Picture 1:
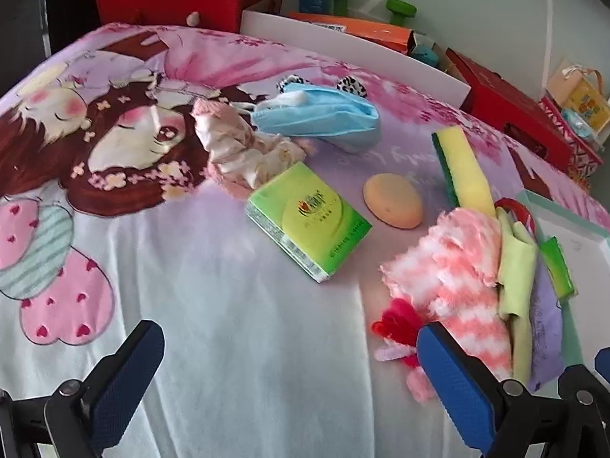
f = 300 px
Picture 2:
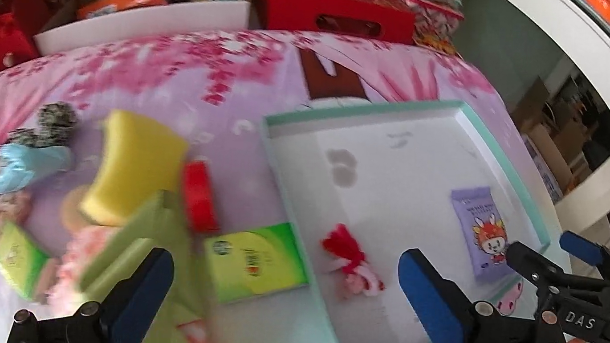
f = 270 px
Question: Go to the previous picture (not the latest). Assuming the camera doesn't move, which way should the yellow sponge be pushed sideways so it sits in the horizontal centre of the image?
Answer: Left

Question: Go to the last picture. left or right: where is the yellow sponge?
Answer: Left

